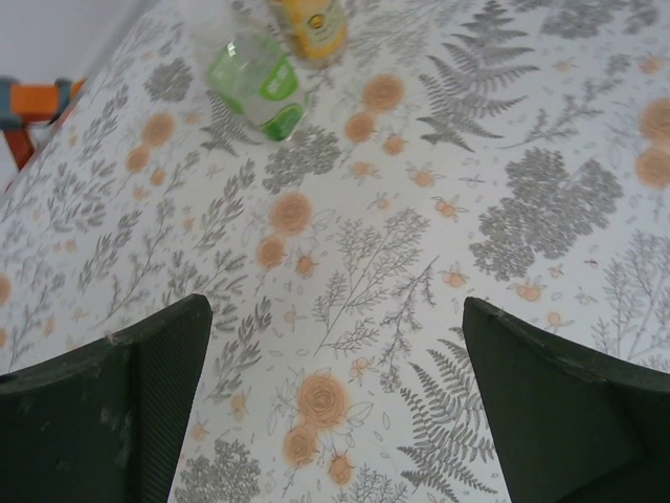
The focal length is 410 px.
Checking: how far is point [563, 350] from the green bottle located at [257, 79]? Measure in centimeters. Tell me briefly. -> 29.8 cm or so.
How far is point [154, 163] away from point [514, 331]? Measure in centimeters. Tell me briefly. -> roughly 43.5 cm
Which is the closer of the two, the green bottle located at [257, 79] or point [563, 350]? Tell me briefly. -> Point [563, 350] is the nearer one.
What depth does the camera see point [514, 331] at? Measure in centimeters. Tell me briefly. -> It's roughly 10.9 cm from the lens.
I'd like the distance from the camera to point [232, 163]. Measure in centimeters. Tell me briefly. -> It's about 42.4 cm away.
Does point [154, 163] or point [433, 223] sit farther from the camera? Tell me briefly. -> Probably point [154, 163].
